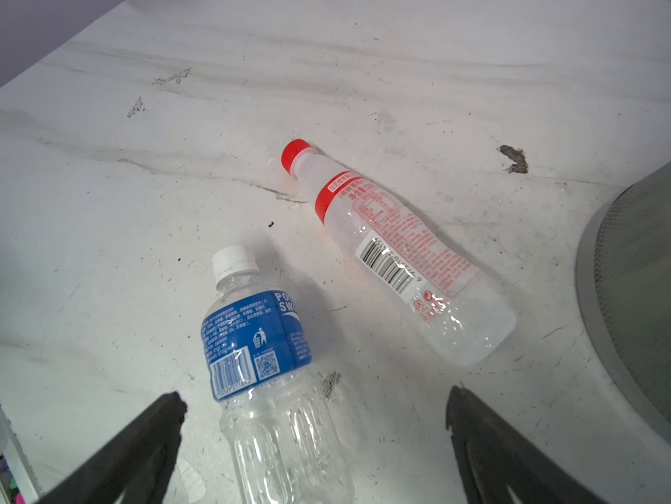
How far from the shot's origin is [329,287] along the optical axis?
0.23 m

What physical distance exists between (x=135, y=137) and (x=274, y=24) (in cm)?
21.3

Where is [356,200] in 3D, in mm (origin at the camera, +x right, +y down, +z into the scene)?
(14, -34, 199)

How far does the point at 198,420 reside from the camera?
0.20 meters

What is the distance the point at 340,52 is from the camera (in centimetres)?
32.3

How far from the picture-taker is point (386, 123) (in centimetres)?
28.8

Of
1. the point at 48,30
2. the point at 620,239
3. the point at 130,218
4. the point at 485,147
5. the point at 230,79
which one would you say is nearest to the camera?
the point at 620,239

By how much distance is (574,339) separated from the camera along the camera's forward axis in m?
0.22

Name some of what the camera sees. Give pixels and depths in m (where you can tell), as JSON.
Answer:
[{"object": "white cap", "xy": [235, 263], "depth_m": 0.187}, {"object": "red cap", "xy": [291, 154], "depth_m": 0.239}, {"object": "bin", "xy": [663, 284]}]

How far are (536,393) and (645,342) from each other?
0.07 meters

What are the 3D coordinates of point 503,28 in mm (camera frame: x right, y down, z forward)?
(189, -236, 333)

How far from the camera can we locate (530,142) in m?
0.28

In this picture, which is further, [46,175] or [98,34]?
[98,34]

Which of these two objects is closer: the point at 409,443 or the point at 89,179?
the point at 409,443

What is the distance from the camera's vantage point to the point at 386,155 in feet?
0.90

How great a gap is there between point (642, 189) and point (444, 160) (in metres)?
0.14

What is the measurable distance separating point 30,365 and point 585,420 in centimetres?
41.1

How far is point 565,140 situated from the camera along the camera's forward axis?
11.06 inches
